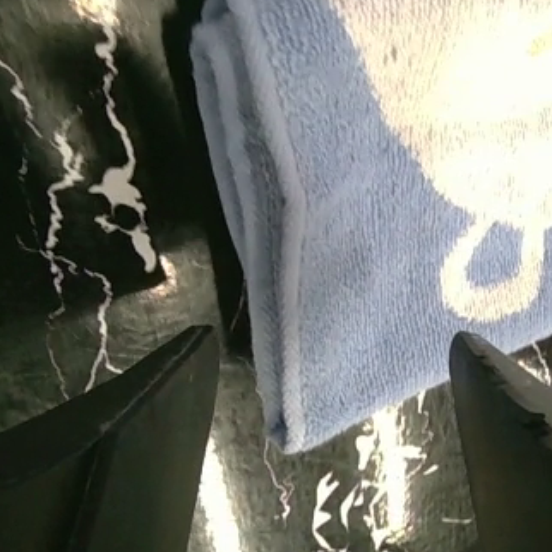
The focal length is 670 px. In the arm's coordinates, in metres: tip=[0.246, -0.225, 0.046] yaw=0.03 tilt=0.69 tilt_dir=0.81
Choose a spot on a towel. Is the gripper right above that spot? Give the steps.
Towel: at (498, 138)
Going straight down, the gripper lands at: (307, 328)
Gap right in the picture ≈ 0.057 m
Gap up in the picture ≈ 0.039 m
Picture right, in the arm's axes = (cos(yaw), sin(yaw)) = (cos(0.03), sin(0.03)) = (1.000, 0.030)
Picture up, in the arm's axes = (-sin(yaw), cos(yaw)) = (-0.030, 1.000)
Move = gap right × picture right + gap up × picture up = 0.057 × (1.000, 0.030) + 0.039 × (-0.030, 1.000) = (0.056, 0.041) m
New position = tip + move = (0.246, -0.225) + (0.056, 0.041) = (0.302, -0.184) m
Length of the move = √(0.056² + 0.041²) = 0.069 m
Lined up (within 0.02 m)? 0.069 ≥ 0.02, so no
